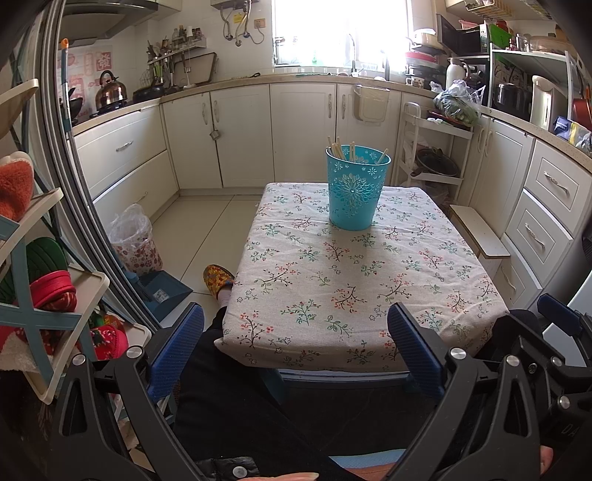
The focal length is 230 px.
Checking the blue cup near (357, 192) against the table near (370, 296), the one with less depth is the table.
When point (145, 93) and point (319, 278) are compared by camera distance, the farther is point (145, 93).
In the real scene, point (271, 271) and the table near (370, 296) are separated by 174 millimeters, point to point.
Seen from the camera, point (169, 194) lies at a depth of 1413 millimeters.
